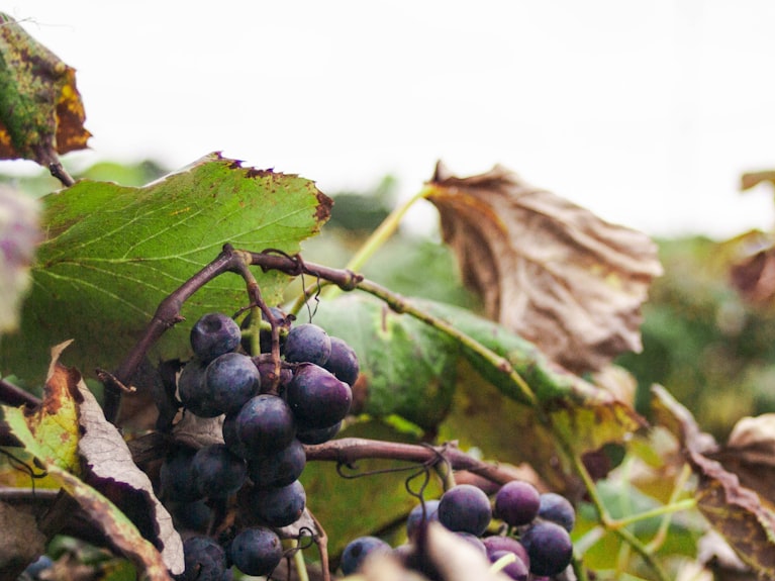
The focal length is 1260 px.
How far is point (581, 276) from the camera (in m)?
0.529
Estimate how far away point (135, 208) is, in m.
0.359
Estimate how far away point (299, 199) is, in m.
0.375
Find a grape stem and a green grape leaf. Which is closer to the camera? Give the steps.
Grape stem: pixel (404, 454), depth: about 37.2 cm
Green grape leaf: pixel (471, 384), depth: about 49.5 cm
Compare the depths: 37.2 < 49.5
Closer to the camera: grape stem
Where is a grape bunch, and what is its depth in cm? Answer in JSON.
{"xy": [252, 440], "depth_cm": 32.0}
